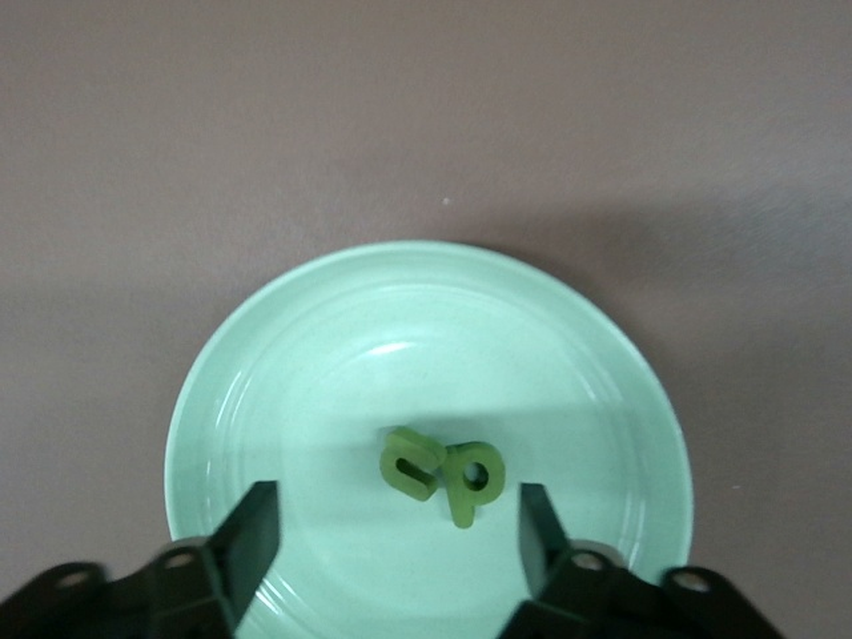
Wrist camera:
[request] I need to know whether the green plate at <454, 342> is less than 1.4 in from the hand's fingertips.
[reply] no
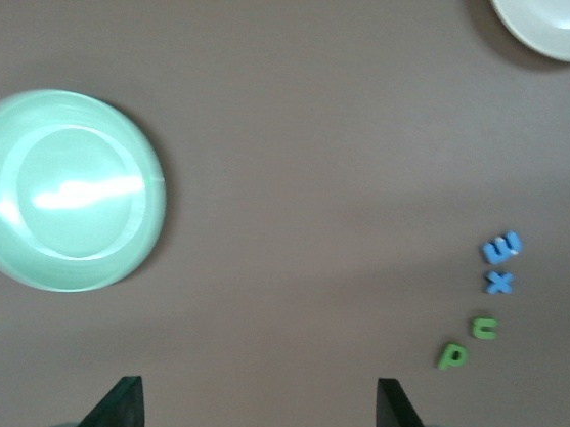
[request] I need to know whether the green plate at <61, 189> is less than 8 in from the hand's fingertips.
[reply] no
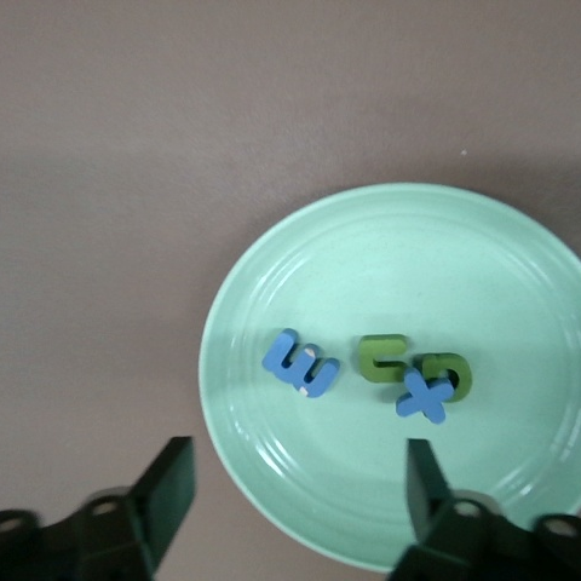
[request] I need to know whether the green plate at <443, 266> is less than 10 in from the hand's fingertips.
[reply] yes
